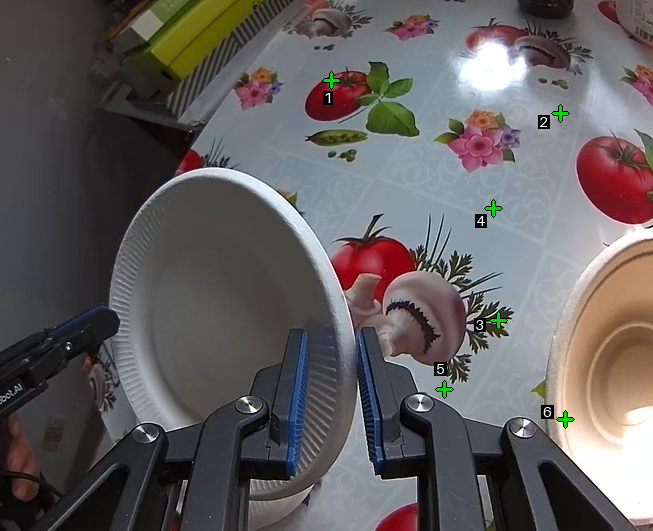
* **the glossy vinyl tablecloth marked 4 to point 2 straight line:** 0.101 m
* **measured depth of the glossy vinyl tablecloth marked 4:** 0.188 m
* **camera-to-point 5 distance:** 0.166 m
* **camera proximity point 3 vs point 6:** point 6
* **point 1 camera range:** 0.296 m
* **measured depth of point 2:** 0.184 m
